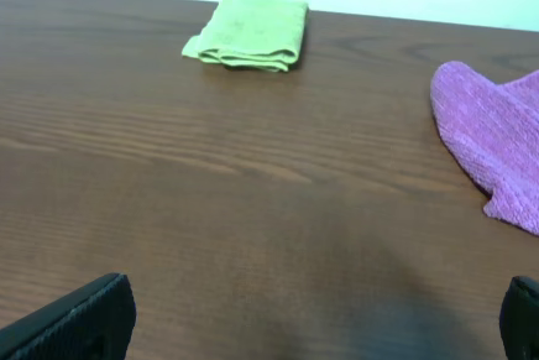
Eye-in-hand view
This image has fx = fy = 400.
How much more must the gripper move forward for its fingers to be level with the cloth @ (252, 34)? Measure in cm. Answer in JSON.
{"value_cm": 40.4}
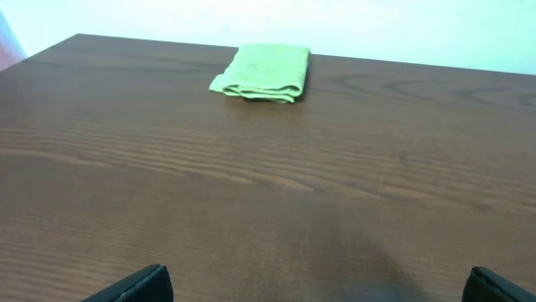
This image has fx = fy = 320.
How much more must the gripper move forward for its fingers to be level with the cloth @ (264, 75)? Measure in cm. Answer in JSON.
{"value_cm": 39.8}
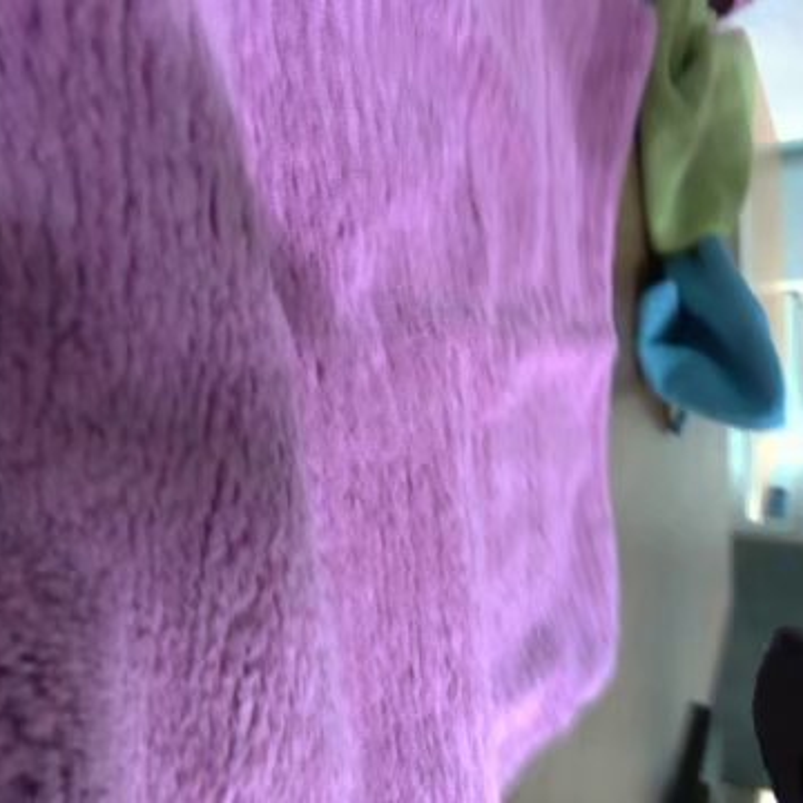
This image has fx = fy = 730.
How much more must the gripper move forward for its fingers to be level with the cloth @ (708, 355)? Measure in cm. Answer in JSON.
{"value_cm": 31.4}
